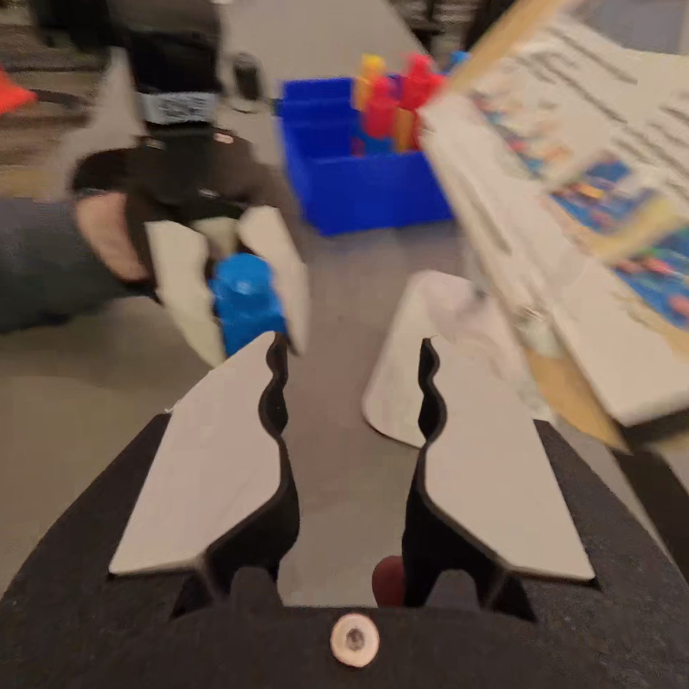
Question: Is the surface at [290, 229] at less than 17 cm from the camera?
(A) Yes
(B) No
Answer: B

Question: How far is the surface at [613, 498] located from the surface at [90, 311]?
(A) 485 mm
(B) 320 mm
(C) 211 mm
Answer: A

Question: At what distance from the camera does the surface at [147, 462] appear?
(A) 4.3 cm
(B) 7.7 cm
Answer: B

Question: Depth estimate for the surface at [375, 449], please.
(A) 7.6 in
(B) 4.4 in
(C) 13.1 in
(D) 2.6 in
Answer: C

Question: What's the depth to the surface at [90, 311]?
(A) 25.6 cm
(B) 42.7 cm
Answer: B

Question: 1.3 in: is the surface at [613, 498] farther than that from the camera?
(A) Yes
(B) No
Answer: A

